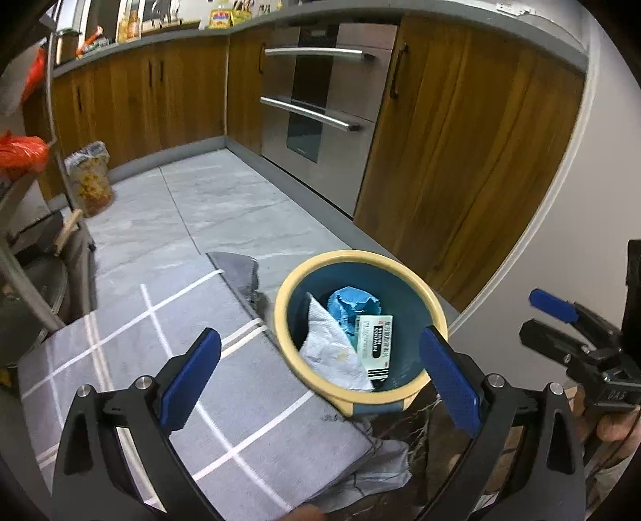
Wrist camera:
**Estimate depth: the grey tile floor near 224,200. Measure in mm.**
It's 959 mm away.

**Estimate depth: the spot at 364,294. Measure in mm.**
It's 456 mm away.

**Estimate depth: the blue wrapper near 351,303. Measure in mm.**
It's 434 mm away.

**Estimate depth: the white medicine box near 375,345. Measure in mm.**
It's 437 mm away.

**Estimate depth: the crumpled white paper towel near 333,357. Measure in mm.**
It's 399 mm away.

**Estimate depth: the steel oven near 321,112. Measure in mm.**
It's 670 mm away.

